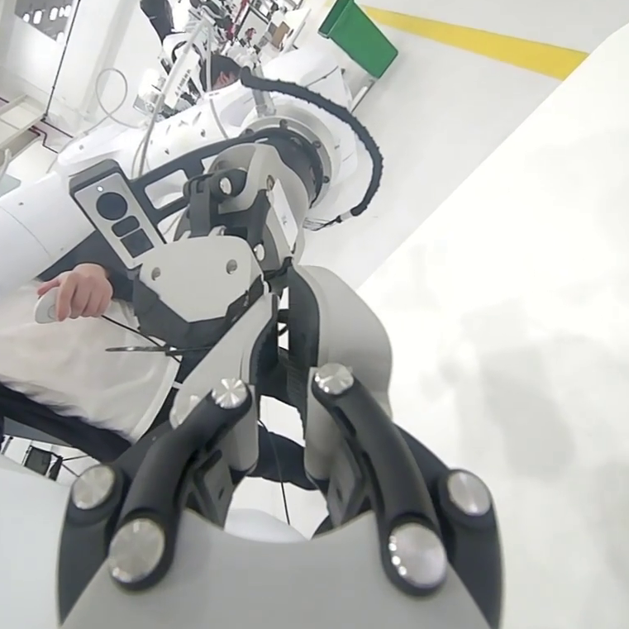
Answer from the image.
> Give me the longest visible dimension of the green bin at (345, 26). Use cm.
50 centimeters.
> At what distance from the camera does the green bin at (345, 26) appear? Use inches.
91 inches.
